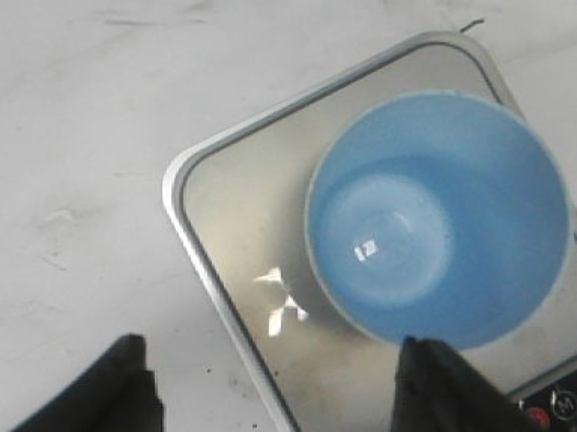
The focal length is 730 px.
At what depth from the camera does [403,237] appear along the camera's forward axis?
28.4cm

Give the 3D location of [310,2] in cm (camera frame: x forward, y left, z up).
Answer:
(33.4, -1.0, 9.6)

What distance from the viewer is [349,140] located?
210 millimetres

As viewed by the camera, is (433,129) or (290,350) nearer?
(433,129)

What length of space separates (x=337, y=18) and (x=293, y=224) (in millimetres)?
107

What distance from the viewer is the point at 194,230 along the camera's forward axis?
28.4 cm

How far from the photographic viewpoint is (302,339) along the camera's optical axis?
0.921 ft

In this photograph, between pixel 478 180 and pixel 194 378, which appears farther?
pixel 194 378

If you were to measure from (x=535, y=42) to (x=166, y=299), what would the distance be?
203 mm

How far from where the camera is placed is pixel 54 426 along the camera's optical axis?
88 mm

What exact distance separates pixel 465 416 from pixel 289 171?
19.6cm

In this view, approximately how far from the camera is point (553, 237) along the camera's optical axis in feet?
0.691

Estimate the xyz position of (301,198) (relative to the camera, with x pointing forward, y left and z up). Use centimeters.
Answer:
(28.4, -0.5, 0.7)

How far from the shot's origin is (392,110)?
0.209 meters

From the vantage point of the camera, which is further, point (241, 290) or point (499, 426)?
point (241, 290)

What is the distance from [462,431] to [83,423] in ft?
0.154

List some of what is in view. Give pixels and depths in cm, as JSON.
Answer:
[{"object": "cup", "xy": [436, 218], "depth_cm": 28.1}]

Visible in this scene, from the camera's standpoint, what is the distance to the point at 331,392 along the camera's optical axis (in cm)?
28.0
